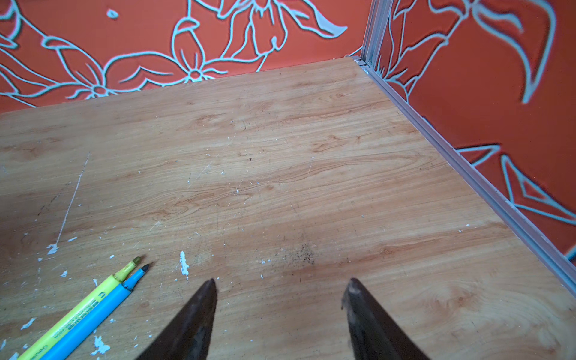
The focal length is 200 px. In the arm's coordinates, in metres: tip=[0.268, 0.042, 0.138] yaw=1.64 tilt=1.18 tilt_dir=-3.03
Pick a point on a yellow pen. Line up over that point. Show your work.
Yellow pen: pixel (58, 330)
Going straight down, the gripper lands at: (293, 325)
Offset right in the picture ~ -0.219 m
Offset up in the picture ~ -0.002 m
Picture right, in the arm's axes = (cos(yaw), sin(yaw)) = (cos(1.64), sin(1.64)) = (-0.069, 0.998)
Picture up, in the arm's axes = (-sin(yaw), cos(yaw)) = (-0.998, -0.069)
Move = offset right * picture right + offset up * picture up = -0.219 * (-0.069, 0.998) + (-0.002) * (-0.998, -0.069) = (0.017, -0.218) m
Goal = tip + move = (0.268, 0.042) + (0.017, -0.218) = (0.285, -0.176) m
Length of the move = sqrt(0.017**2 + (-0.218)**2) = 0.219 m
Lined up to begin with (within 0.02 m)? 0.219 >= 0.02, so no
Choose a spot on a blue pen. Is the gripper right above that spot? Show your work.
Blue pen: pixel (81, 331)
Going straight down, the gripper lands at: (293, 325)
Offset right in the picture ~ -0.198 m
Offset up in the picture ~ -0.003 m
Picture right, in the arm's axes = (cos(yaw), sin(yaw)) = (cos(1.64), sin(1.64)) = (-0.069, 0.998)
Picture up, in the arm's axes = (-sin(yaw), cos(yaw)) = (-0.998, -0.069)
Move = offset right * picture right + offset up * picture up = -0.198 * (-0.069, 0.998) + (-0.003) * (-0.998, -0.069) = (0.017, -0.197) m
Goal = tip + move = (0.268, 0.042) + (0.017, -0.197) = (0.285, -0.155) m
Length of the move = sqrt(0.017**2 + (-0.197)**2) = 0.198 m
Lined up (within 0.02 m)? 0.198 >= 0.02, so no
